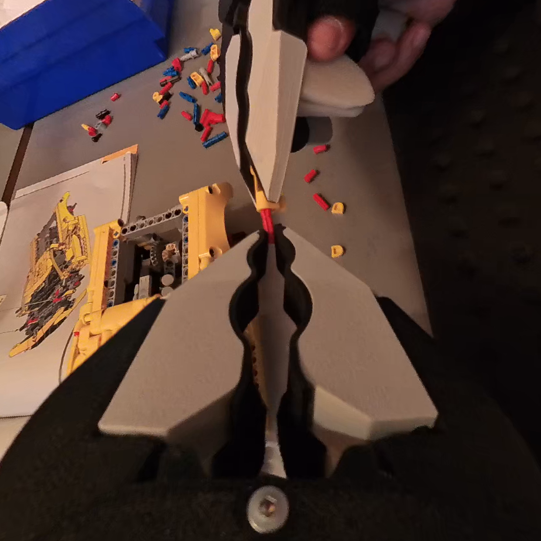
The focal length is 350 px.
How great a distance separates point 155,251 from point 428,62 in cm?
23.2

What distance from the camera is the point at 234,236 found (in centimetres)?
25.7

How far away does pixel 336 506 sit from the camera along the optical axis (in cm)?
5.0

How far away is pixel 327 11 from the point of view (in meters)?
0.141

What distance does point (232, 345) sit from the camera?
0.267 ft

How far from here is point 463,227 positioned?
7.41 inches

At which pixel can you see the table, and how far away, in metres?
[356,127], 0.263 metres

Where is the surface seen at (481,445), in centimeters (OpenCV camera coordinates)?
(3.7, 3.1, 6.2)

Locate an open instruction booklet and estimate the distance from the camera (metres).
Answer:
(48, 254), 0.365 metres

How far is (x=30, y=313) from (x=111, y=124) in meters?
0.223

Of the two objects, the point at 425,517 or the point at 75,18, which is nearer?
the point at 425,517

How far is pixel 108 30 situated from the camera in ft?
1.175

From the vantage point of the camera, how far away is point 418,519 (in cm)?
4.9

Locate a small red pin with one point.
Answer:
(267,221)

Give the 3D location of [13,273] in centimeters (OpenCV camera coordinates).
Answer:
(-27.2, 0.2, 37.7)

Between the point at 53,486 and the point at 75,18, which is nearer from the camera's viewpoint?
the point at 53,486

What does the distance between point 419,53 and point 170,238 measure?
0.695 feet

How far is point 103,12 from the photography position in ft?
1.114

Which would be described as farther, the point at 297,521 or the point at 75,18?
the point at 75,18

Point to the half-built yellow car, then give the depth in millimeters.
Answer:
[148, 267], 240 millimeters

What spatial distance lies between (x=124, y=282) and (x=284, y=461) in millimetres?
163
